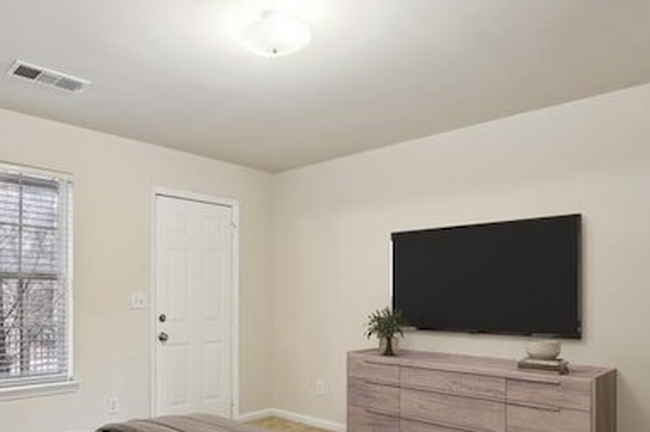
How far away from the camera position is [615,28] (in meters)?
2.78

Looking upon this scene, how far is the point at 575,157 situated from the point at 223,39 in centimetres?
239

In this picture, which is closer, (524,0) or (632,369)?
(524,0)

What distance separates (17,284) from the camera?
3.53m

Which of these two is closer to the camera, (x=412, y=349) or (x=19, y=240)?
(x=19, y=240)

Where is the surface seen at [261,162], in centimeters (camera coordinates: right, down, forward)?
(-61, -49, 509)

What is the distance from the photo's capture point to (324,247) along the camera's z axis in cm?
504

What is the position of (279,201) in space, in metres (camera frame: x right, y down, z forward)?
(-0.47, -0.14, 5.48)

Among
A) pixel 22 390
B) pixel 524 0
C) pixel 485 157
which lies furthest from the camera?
pixel 485 157

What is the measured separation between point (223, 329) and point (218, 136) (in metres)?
1.78

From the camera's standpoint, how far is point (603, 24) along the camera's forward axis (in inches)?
108

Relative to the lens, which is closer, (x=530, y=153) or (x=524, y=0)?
(x=524, y=0)

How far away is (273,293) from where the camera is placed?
17.8 feet

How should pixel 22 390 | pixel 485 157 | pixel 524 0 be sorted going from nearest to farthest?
pixel 524 0 → pixel 22 390 → pixel 485 157

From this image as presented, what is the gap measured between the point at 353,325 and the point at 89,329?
2.19m

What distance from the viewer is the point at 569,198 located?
3.76 meters

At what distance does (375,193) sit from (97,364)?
8.67 feet

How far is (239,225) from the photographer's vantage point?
16.8ft

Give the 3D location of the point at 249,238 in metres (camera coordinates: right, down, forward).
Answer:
(-0.75, 0.23, 5.23)

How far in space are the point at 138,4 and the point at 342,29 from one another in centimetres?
93

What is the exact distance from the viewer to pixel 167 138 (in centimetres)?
428

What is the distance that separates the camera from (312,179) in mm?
5225

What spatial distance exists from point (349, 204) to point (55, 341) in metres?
2.67
